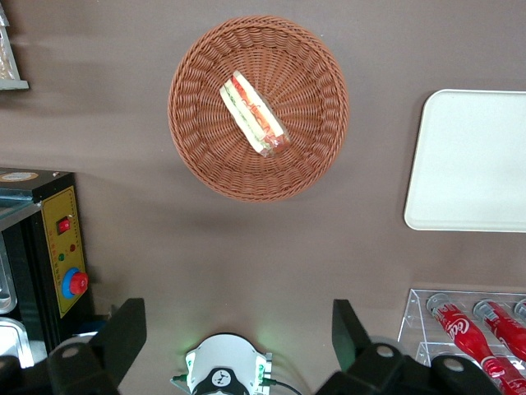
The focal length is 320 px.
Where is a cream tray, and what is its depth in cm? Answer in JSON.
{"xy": [477, 164], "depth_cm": 59.6}
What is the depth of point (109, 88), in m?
0.554
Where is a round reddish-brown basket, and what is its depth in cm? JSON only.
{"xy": [197, 156], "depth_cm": 55.4}
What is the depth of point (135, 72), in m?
0.545
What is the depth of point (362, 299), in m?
0.698
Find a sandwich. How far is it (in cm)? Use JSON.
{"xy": [253, 113], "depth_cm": 47.4}
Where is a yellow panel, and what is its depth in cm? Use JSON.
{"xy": [62, 247], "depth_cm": 56.9}
